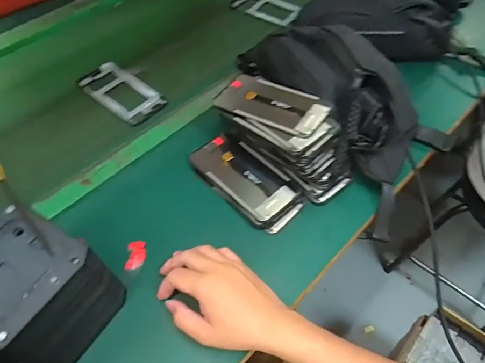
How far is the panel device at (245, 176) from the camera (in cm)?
51.5
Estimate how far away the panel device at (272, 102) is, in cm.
50.5
